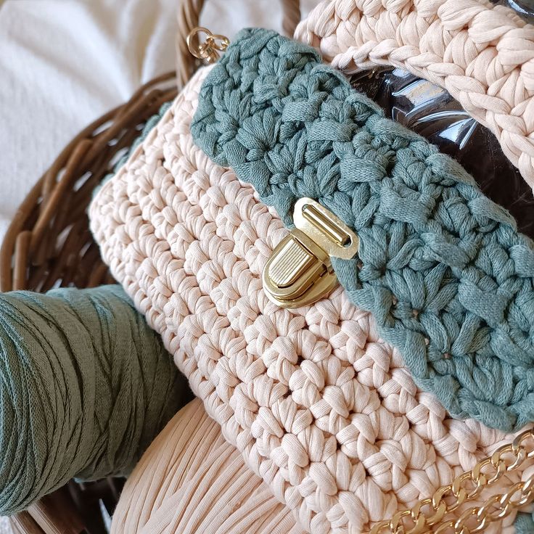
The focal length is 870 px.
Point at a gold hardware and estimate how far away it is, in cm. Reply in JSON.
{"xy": [307, 256], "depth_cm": 33.8}
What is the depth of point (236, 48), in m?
0.378
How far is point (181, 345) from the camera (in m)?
0.369
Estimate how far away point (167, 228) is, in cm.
38.6
